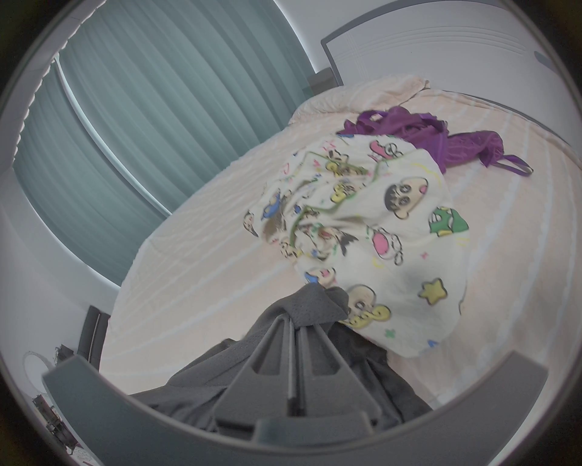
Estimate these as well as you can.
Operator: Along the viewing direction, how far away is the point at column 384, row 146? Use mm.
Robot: Approximately 156 mm.
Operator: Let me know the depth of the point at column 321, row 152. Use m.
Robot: Looks like 0.199 m.
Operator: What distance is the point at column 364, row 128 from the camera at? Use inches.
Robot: Roughly 8.0 in from the viewpoint.
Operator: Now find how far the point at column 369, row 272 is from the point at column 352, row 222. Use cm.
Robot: About 6.3 cm.
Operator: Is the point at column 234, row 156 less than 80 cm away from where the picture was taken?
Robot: no
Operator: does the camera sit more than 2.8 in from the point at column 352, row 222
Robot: yes
